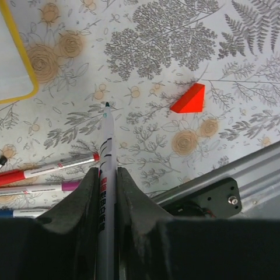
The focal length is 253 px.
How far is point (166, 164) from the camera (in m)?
0.37
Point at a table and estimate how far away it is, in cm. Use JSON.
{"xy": [221, 46], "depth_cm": 32.6}
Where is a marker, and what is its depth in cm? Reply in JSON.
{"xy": [107, 140], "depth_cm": 15.7}
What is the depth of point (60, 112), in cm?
31.6
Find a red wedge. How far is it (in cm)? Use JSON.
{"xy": [189, 99], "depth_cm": 31.8}
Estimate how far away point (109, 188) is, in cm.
12.3
